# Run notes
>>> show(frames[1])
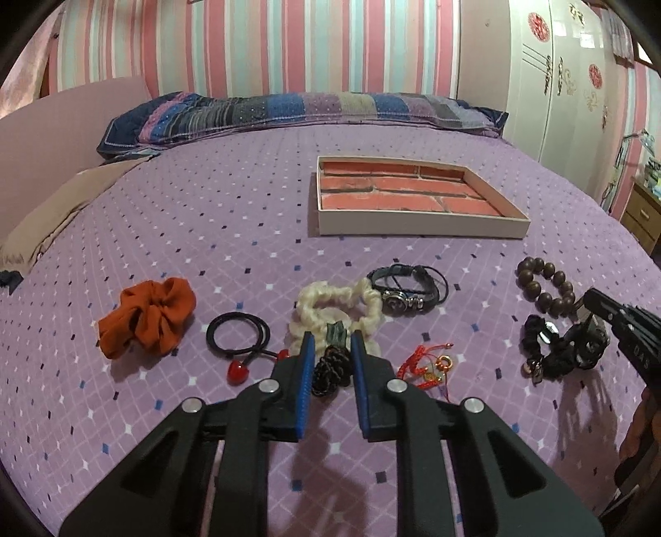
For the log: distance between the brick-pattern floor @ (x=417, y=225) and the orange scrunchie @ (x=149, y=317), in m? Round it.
Straight line: 0.30 m.

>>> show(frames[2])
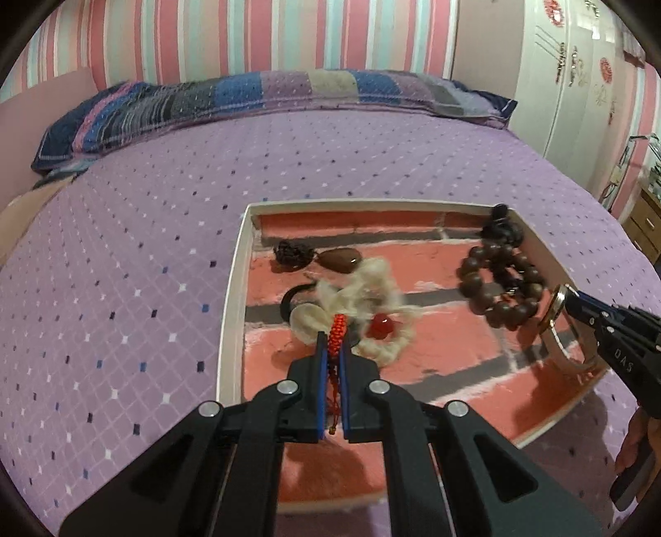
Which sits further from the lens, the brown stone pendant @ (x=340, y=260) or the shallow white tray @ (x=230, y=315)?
It would be the brown stone pendant.

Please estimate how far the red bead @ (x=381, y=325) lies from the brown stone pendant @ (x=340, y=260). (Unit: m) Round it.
I get 0.08 m.

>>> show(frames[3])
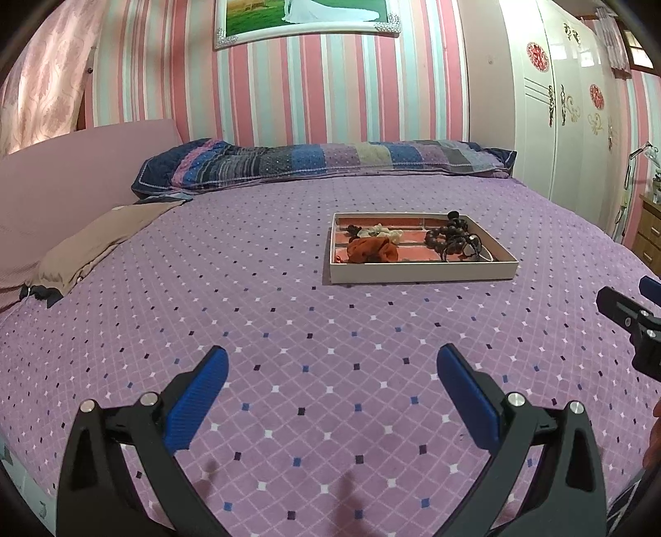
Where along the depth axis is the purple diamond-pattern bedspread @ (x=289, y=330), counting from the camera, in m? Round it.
I'd say 0.31 m.

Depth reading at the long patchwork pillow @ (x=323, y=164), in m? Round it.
Its depth is about 1.14 m.

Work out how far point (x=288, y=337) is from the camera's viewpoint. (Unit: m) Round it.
I'd say 0.29 m.

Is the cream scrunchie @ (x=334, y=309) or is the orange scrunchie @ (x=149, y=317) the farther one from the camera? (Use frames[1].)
The more distant is the cream scrunchie.

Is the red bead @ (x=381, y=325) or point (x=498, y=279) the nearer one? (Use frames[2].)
Closer: the red bead @ (x=381, y=325)

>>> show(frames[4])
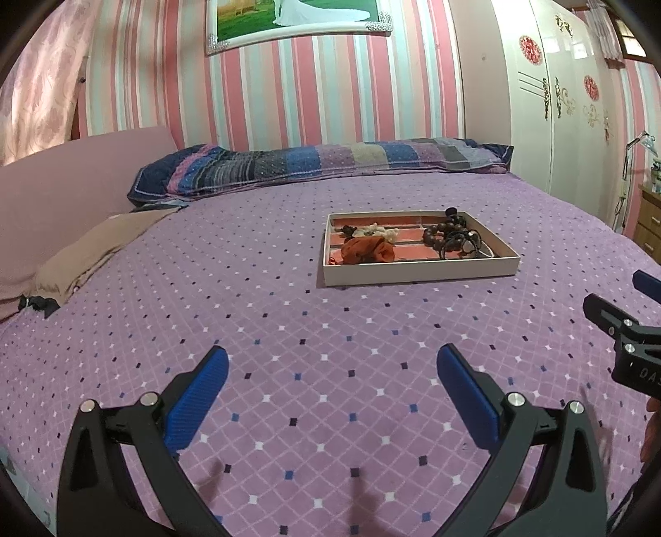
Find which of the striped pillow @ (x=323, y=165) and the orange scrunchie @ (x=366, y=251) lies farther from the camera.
The striped pillow lies farther out.

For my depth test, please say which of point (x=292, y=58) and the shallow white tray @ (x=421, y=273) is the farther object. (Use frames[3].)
Point (x=292, y=58) is the more distant one.

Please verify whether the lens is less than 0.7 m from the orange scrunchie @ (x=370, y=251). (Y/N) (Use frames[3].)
Y

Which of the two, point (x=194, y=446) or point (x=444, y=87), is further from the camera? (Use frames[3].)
It's point (x=444, y=87).

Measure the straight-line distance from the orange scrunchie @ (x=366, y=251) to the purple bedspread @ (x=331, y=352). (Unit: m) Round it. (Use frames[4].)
Approximately 0.15 m.

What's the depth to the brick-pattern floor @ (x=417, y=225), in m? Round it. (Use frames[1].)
I'd estimate 0.31 m.

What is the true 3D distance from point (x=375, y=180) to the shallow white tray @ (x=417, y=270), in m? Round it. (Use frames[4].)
approx 0.79 m

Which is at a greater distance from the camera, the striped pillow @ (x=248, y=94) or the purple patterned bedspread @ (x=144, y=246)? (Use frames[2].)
It would be the striped pillow.

